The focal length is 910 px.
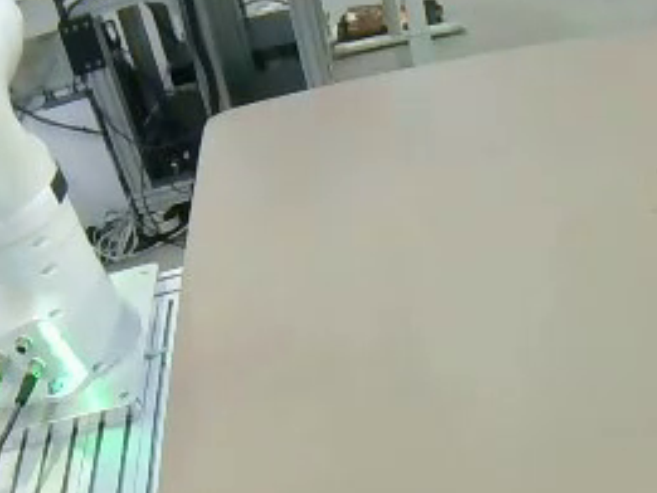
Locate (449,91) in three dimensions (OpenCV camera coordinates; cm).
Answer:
(12.7, -17.1, 97.3)

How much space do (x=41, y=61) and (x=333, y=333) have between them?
215.8 centimetres

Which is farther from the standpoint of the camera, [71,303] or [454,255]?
[71,303]

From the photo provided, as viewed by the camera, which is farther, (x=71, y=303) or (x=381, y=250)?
(x=71, y=303)

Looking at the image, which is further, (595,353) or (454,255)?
(454,255)

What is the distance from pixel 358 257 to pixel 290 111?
1.051 feet

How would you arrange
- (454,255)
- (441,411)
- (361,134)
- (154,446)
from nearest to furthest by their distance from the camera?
(441,411) < (454,255) < (154,446) < (361,134)

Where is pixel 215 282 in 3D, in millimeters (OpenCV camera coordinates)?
(-98, 30, 776)

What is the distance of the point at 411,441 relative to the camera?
1.869ft

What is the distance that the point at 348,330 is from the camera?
676mm

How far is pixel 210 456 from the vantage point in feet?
1.982

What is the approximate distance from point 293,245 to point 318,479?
0.891ft

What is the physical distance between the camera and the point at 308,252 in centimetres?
77.4

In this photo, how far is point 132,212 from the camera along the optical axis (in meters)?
2.666

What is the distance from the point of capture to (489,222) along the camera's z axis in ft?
2.461

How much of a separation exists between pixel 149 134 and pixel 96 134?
0.175 metres

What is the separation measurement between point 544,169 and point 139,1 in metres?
1.816

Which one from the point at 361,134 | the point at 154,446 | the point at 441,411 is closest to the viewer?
the point at 441,411

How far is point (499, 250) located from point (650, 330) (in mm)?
155

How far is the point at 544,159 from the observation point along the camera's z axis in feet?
2.665

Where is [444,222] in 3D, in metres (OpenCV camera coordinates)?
(0.098, -0.021, 0.765)

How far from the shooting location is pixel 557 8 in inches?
136.11

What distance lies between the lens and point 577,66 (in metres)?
0.962
